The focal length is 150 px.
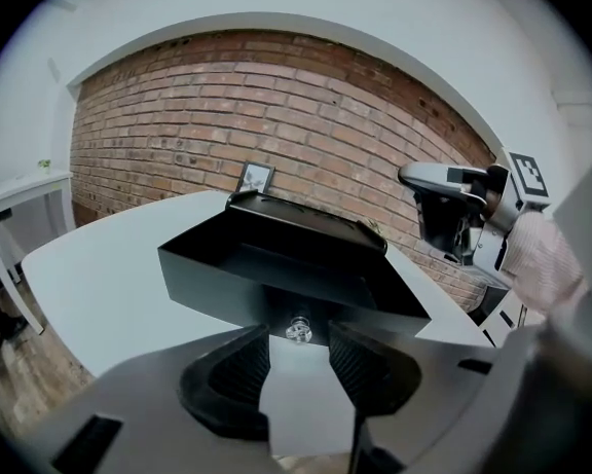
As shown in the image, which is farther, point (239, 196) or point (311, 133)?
point (311, 133)

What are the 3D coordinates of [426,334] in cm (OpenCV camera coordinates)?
(19.3, 14.3, 16.4)

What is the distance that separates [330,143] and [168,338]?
63.3 centimetres

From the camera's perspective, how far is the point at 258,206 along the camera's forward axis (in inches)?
9.18

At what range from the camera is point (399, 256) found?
0.495 meters

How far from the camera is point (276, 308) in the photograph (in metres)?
0.109

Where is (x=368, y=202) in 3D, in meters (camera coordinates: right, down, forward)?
(0.286, -0.140, 0.574)

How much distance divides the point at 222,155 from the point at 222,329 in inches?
24.01

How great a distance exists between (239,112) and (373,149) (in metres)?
0.514

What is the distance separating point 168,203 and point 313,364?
1.487 feet

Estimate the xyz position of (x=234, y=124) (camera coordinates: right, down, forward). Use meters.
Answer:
(-0.227, -0.419, 0.487)

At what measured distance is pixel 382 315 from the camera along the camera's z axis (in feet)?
0.352

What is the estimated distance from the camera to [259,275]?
197 mm

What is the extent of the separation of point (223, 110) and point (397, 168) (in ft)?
2.308

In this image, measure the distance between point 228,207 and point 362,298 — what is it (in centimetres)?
22.6

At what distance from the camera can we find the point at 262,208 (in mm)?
230

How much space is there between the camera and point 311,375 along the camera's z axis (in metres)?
0.097

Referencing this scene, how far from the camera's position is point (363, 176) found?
54.1 centimetres

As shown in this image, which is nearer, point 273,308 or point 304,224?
point 273,308

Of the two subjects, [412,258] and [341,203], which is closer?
[341,203]

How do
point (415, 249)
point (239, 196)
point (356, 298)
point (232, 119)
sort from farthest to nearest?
point (415, 249) → point (232, 119) → point (239, 196) → point (356, 298)

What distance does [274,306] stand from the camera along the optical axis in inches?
4.28

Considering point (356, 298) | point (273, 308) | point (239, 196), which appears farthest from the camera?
point (239, 196)
